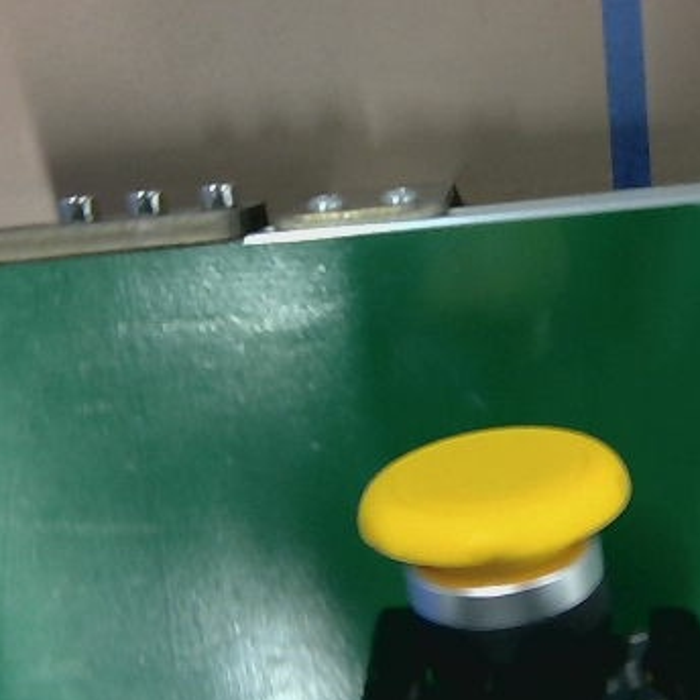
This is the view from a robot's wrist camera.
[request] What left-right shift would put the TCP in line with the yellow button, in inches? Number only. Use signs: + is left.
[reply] 0.4
